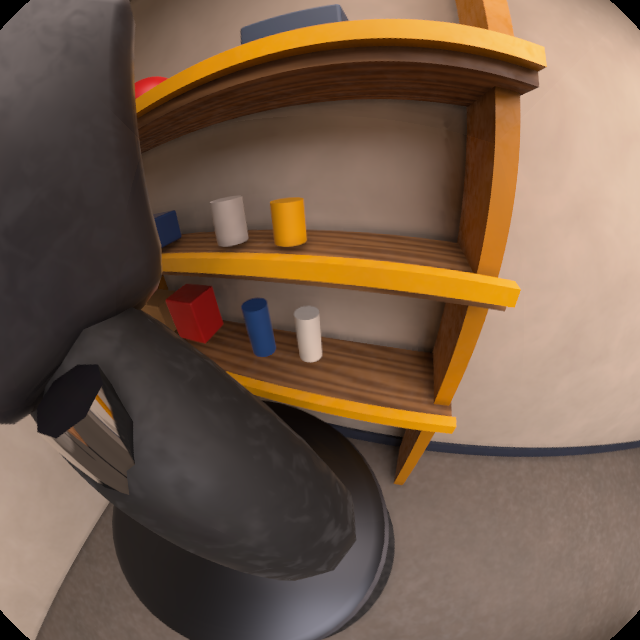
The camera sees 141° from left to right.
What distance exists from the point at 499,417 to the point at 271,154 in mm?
1725

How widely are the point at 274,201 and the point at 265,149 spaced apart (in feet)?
0.997

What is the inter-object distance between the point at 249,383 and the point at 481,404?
1.182m

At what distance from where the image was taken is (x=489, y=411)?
118.0 centimetres

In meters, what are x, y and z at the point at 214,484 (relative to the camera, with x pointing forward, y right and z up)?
(0.158, -0.079, -0.124)

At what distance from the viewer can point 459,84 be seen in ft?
1.123

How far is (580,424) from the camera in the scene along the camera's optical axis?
1004mm

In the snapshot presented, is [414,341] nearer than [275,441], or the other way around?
[275,441]

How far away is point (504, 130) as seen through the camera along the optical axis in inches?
13.48

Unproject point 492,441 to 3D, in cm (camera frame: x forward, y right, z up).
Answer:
(131.8, 113.3, -79.8)

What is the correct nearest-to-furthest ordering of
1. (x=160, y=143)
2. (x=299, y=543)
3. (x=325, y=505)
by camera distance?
1. (x=299, y=543)
2. (x=325, y=505)
3. (x=160, y=143)

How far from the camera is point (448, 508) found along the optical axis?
3.795ft

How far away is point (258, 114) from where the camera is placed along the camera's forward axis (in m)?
0.718

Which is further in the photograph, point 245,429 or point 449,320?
point 449,320

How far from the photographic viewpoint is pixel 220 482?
0.526 feet

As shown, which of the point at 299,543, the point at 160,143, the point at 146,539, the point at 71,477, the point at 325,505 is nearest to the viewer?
the point at 299,543

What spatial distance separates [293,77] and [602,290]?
4.340 ft

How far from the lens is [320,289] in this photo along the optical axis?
3.554 ft

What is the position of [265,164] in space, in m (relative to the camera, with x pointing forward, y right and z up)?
(0.833, -0.202, 0.577)

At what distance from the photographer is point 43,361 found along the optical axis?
0.377ft

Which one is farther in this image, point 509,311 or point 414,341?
point 414,341

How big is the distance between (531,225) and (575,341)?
633 mm

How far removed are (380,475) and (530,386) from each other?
103.9 cm
